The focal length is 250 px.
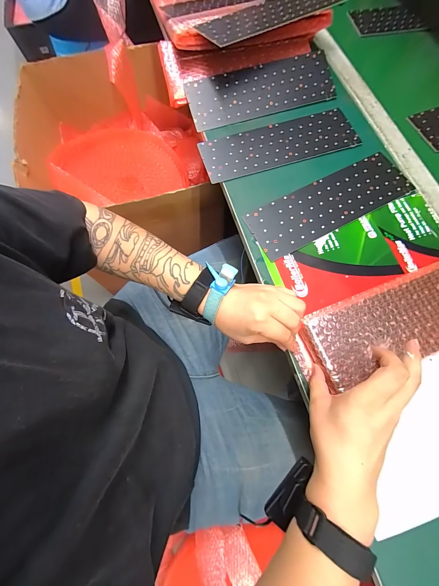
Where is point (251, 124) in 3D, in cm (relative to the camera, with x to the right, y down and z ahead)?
(6.0, -31.9, 47.6)

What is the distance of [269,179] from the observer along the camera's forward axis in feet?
1.419

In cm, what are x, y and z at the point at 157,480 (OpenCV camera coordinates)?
(-6.3, 19.2, 25.7)

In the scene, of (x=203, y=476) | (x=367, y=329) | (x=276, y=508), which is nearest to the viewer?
(x=276, y=508)

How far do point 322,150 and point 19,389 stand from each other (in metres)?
0.533

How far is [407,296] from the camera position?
1.116 ft

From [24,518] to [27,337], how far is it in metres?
0.110

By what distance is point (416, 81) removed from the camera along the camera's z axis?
1.007 meters

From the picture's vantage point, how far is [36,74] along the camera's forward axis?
777mm

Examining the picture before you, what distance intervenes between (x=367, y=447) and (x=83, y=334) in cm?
28.5

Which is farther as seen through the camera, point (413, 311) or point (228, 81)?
point (228, 81)

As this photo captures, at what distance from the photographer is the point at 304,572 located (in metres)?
0.213

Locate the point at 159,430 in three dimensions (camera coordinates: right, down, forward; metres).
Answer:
(-0.067, 0.155, 0.283)

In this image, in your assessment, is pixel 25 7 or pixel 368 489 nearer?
pixel 368 489

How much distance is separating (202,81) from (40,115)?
30.03 inches

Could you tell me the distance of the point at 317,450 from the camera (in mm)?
253

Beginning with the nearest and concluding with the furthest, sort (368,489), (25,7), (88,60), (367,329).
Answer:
1. (368,489)
2. (367,329)
3. (88,60)
4. (25,7)

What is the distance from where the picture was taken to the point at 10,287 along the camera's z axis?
199mm

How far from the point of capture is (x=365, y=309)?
0.333m

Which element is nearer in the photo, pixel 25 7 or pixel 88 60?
pixel 88 60

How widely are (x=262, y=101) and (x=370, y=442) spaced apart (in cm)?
56.5

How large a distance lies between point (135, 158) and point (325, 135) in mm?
639

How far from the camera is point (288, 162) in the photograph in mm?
446
